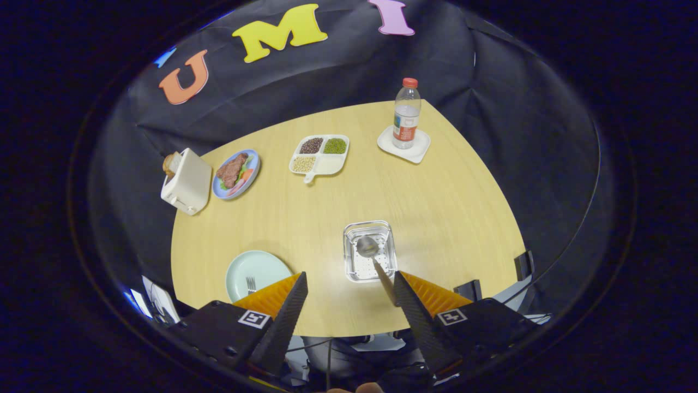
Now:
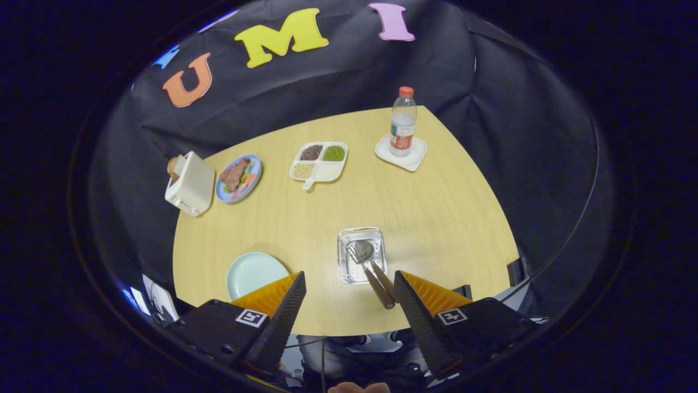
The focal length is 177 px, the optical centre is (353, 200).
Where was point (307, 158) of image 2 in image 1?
[307, 151]
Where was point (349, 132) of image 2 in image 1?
[350, 125]
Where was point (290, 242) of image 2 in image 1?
[291, 239]
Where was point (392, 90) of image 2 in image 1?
[393, 83]
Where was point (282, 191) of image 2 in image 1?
[281, 185]
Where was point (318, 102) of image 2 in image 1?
[317, 96]
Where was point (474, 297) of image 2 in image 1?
[482, 293]
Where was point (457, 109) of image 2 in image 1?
[458, 103]
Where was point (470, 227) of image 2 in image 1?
[477, 220]
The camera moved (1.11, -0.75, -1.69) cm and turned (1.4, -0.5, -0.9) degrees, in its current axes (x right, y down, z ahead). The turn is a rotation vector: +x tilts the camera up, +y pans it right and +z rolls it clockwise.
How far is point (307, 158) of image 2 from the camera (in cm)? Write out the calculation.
Same point in image 1: (307, 151)
Lens distortion: too large to triangulate
Estimated depth ≈ 48.8 cm
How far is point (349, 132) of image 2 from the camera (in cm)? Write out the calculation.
Same point in image 1: (350, 125)
Lens distortion: too large to triangulate
Estimated depth ≈ 55.1 cm
